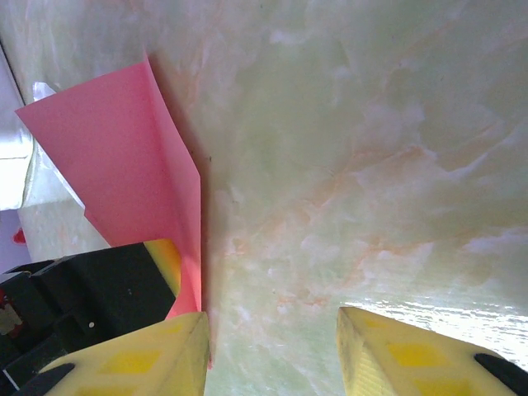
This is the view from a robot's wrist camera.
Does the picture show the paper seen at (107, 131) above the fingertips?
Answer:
Yes.
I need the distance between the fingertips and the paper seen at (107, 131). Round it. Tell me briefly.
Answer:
Estimated at 0.17 meters.
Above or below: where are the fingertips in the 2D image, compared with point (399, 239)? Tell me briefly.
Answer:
In the 2D image, the fingertips are below point (399, 239).
